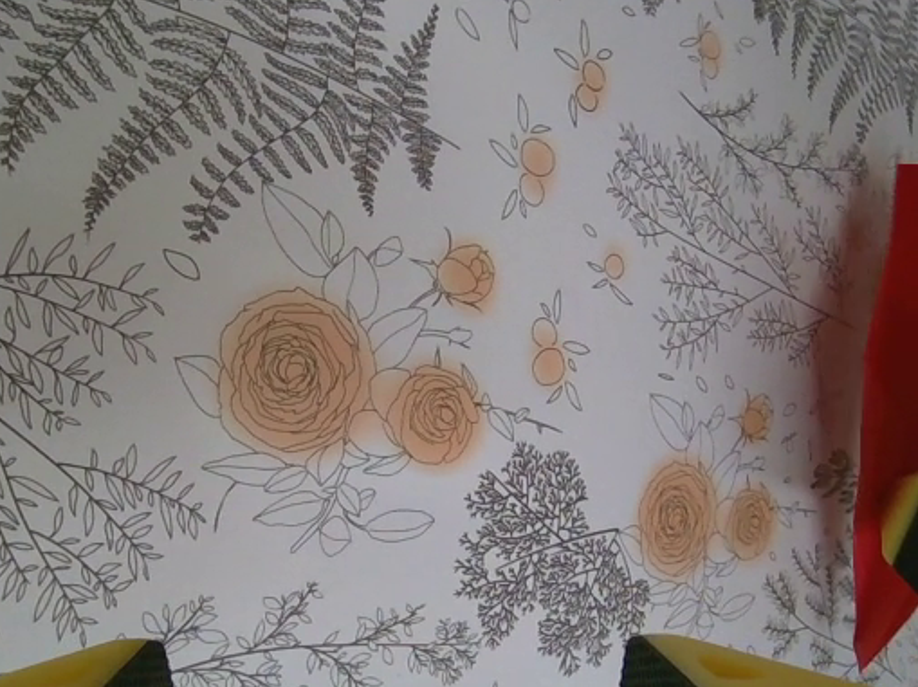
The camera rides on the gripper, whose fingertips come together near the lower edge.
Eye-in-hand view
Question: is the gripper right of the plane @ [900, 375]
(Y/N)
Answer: N

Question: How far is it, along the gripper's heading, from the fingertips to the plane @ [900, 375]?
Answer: 18.0 centimeters

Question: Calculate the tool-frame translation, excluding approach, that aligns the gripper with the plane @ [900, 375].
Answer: right by 19.9 centimeters / down by 3.4 centimeters

